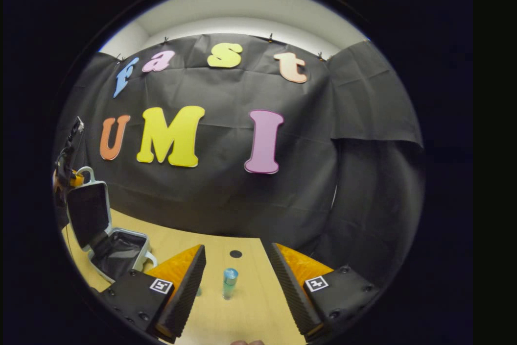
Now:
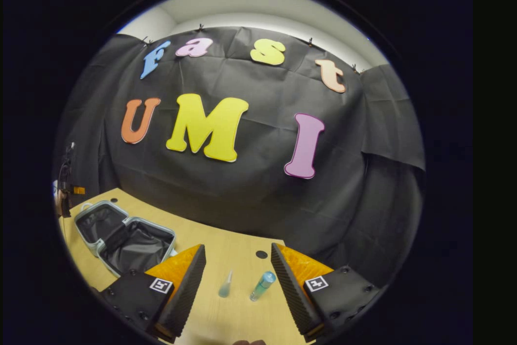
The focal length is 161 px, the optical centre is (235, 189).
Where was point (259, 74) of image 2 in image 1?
[216, 78]
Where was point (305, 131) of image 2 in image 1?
[261, 127]
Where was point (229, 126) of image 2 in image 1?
[188, 133]
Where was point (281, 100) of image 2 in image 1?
[237, 100]
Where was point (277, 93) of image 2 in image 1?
[233, 94]
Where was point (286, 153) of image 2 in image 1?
[244, 151]
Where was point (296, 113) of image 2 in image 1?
[251, 110]
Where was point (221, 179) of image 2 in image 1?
[187, 184]
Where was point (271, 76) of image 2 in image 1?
[228, 79]
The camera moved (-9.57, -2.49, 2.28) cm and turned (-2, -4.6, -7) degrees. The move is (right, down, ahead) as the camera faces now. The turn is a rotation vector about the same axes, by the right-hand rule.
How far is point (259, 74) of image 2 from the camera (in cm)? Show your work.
Same point in image 1: (216, 78)
Lens distortion: too large to triangulate
Estimated depth ≈ 59.8 cm
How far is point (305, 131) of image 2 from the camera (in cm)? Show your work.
Same point in image 1: (261, 127)
Lens distortion: too large to triangulate
Estimated depth ≈ 64.0 cm
